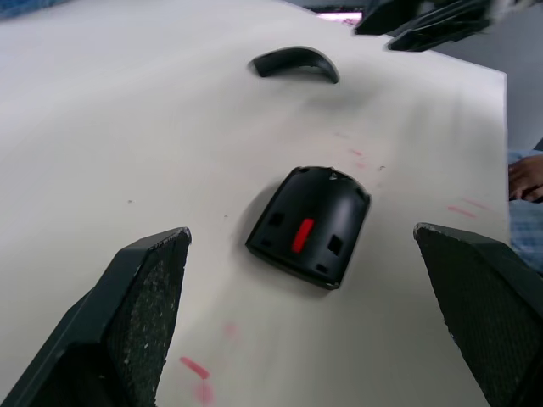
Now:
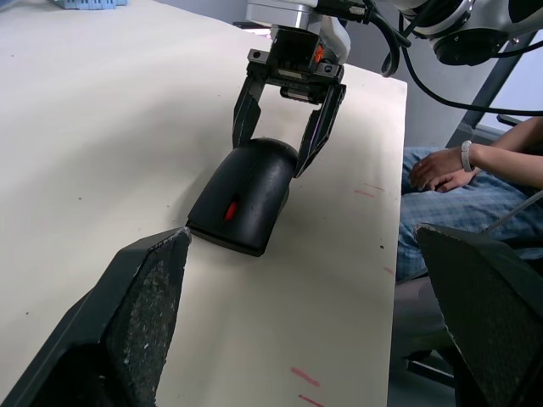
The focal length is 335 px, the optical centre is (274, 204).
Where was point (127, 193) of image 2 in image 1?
[187, 199]
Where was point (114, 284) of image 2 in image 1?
on the gripper
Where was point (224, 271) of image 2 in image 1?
[292, 306]
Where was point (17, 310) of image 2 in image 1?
hidden
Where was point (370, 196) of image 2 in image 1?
[469, 216]
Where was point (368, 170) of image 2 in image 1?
[465, 182]
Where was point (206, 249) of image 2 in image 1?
[272, 275]
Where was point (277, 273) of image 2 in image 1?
[357, 314]
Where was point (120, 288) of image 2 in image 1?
on the gripper
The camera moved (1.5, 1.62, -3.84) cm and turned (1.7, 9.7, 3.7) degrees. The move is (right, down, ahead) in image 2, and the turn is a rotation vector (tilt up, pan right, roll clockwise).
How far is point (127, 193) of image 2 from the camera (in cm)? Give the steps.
Same point in image 1: (187, 199)
Lens distortion: small
With the camera's turn undone = (187, 199) rotated by (-1.7, -9.7, -3.7) degrees = (123, 217)
Shift in y = 217 - 193 = 24 px
Pixels from centre = 217 - 204 = 13 px
Depth = (focal length * move down - pixels from centre * move ahead) / shift = (335 * 1.62 - 13 * (-3.84)) / 24 = (542.7 - (-49.92)) / 24 = 592.62 / 24 = 24.7 cm
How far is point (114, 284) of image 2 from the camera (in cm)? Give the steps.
Same point in image 1: it moves with the camera, so can't triangulate
Depth ~ 6.5 cm
